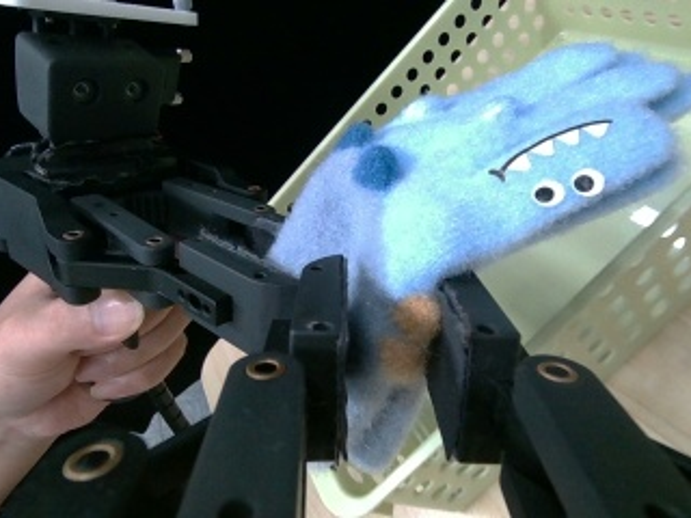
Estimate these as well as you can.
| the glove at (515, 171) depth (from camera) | 88 millimeters |
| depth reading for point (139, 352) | 191 millimeters |
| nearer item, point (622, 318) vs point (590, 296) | point (590, 296) |
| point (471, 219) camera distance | 84 millimeters |
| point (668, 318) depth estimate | 208 millimeters |
